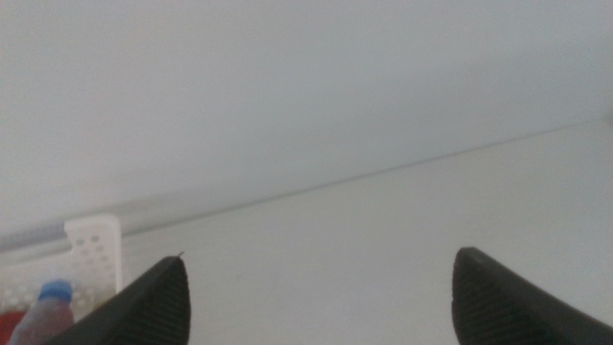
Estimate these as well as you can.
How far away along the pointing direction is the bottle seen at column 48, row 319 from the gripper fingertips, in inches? 10.1
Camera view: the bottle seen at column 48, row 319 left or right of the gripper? left
